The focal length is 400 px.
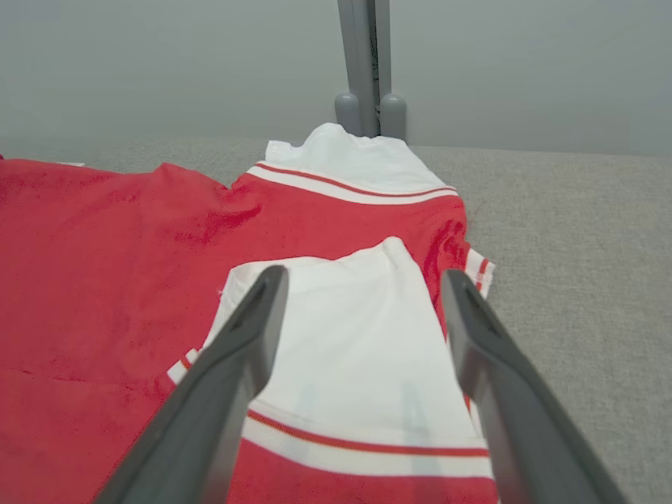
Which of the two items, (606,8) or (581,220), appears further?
(606,8)

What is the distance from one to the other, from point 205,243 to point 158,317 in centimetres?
5.6

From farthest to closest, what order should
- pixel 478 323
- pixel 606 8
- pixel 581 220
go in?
1. pixel 606 8
2. pixel 581 220
3. pixel 478 323

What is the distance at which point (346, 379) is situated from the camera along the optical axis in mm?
193

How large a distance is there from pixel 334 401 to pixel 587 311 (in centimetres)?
14.6

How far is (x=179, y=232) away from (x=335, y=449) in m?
0.172

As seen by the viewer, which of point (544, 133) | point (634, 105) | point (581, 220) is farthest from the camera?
point (544, 133)

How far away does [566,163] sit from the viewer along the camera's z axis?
0.976ft

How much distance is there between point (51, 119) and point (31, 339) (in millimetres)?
726

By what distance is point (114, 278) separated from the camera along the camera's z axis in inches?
10.40

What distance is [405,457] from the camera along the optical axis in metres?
0.168

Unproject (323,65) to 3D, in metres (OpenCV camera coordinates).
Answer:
(-0.016, -0.262, 0.560)

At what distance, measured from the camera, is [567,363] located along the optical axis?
0.190m

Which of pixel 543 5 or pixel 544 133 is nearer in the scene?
pixel 543 5

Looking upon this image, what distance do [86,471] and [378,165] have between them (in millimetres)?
261

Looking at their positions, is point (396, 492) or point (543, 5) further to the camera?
point (543, 5)

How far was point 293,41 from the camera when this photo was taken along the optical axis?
54.2 centimetres

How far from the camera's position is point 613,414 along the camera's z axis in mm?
172

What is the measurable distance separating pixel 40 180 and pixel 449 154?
0.327m

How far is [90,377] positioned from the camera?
22.1cm

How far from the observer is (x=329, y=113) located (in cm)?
62.0

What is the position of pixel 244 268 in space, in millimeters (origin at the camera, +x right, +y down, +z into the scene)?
(-56, 10, 249)

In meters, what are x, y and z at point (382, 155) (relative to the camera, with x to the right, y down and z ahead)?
(0.038, -0.080, 0.324)
